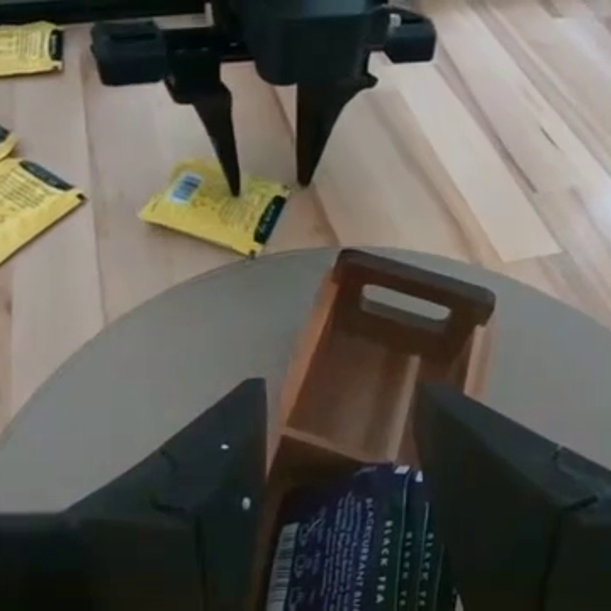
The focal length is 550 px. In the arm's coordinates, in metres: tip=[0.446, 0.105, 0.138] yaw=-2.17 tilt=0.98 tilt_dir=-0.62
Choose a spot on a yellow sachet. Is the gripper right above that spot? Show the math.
Yellow sachet: pixel (0, 206)
Going straight down, the gripper lands at: (314, 531)
Gap right in the picture ≈ -0.178 m
Gap up in the picture ≈ 0.186 m
Picture right, in the arm's axes = (cos(yaw), sin(yaw)) = (cos(-2.17), sin(-2.17)) = (-0.564, -0.826)
Picture up, in the arm's axes = (-sin(yaw), cos(yaw)) = (0.826, -0.564)
Move = gap right * picture right + gap up * picture up = -0.178 * (-0.564, -0.826) + 0.186 * (0.826, -0.564) = (0.254, 0.042) m
Goal = tip + move = (0.446, 0.105) + (0.254, 0.042) = (0.700, 0.147) m
Distance to move = sqrt(0.254^2 + 0.042^2) = 0.257 m
Lined up (within 0.02 m)? 0.257 >= 0.02, so no
